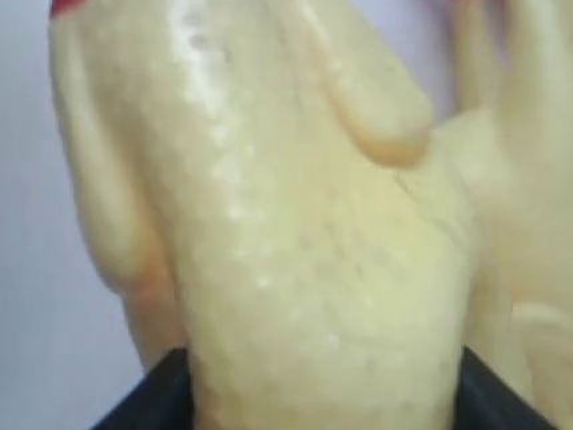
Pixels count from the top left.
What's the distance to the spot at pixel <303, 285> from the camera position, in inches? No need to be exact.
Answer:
4
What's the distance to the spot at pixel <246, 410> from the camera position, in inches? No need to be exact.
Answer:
3
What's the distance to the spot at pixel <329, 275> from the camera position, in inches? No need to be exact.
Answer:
4
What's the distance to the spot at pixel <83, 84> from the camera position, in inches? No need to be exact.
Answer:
4
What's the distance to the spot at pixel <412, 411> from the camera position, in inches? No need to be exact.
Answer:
3
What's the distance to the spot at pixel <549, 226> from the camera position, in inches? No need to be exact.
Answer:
8
